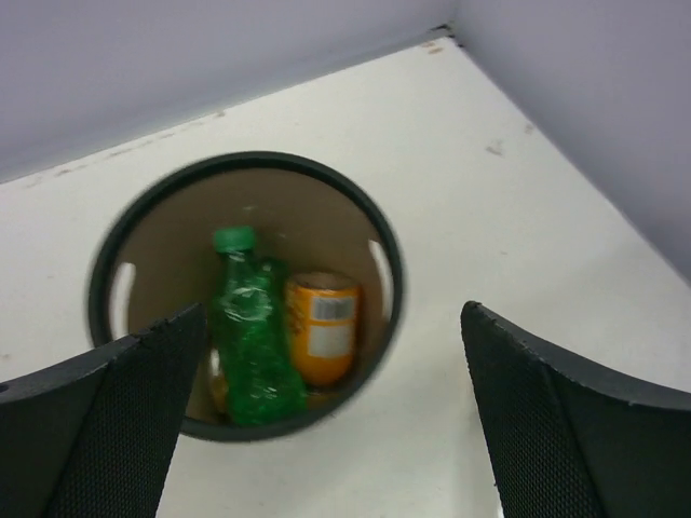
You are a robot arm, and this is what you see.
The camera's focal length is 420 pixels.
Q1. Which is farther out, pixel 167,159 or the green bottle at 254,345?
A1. pixel 167,159

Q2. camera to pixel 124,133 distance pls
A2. 612 millimetres

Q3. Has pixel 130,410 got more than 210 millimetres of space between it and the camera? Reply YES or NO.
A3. NO

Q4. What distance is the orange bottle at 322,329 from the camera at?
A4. 333 millimetres

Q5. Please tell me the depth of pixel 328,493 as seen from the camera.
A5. 427 millimetres

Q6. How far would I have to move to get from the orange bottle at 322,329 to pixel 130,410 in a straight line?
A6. 230 millimetres

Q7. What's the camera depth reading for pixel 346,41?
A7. 716 millimetres

